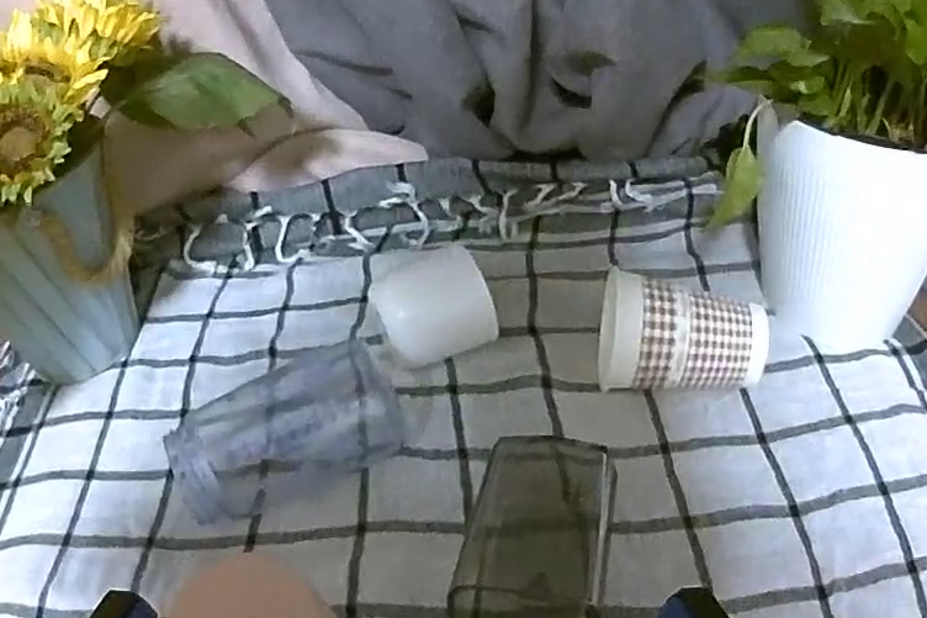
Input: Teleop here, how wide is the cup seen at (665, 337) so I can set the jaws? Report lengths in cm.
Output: 5.5 cm.
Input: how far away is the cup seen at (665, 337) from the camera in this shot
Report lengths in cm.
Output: 40.4 cm.
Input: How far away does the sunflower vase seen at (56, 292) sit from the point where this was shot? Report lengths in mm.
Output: 478 mm.
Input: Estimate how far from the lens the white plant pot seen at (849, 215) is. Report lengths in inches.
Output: 14.7 in.
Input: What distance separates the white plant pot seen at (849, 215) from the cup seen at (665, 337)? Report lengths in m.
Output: 0.134 m.
